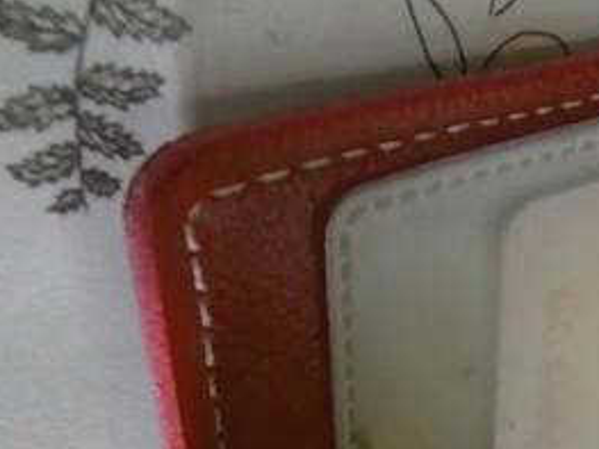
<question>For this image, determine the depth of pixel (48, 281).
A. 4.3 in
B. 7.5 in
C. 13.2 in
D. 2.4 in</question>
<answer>D. 2.4 in</answer>
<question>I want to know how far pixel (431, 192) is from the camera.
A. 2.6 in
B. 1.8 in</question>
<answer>A. 2.6 in</answer>
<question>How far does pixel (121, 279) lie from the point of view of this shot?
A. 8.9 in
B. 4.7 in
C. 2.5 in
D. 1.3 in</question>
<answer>C. 2.5 in</answer>
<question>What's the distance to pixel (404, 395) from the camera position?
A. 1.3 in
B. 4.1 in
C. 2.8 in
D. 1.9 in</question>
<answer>C. 2.8 in</answer>
